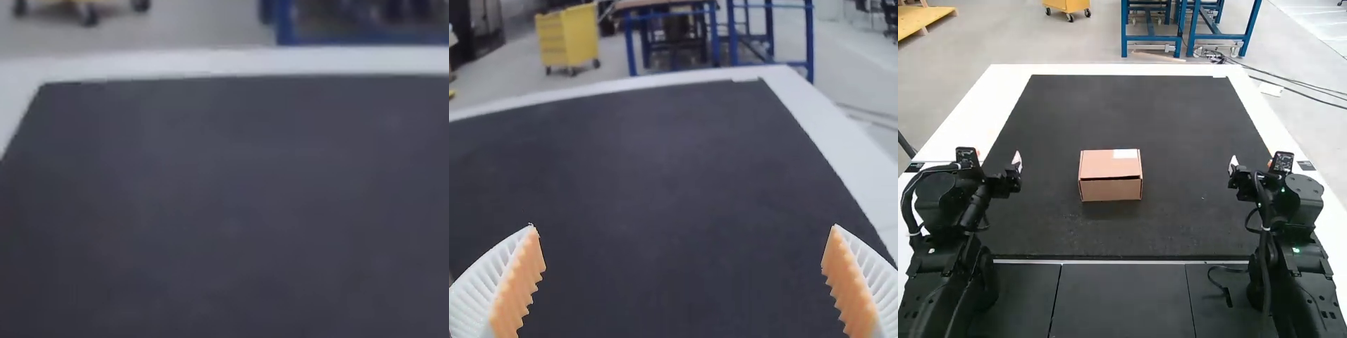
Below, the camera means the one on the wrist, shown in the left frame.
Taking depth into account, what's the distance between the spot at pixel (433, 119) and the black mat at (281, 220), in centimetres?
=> 26.4 cm
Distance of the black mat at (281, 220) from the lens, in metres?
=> 0.631 m
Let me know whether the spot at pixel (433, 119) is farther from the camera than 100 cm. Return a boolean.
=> false
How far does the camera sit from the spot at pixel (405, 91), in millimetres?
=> 908 mm
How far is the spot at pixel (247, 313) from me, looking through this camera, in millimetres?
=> 518 mm
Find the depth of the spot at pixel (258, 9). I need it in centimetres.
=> 475.5 cm
